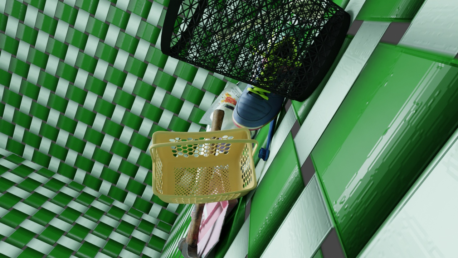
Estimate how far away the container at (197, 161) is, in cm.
60.2
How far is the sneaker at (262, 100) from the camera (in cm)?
68.1
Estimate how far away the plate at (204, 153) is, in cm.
122.5
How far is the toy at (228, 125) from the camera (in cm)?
94.2
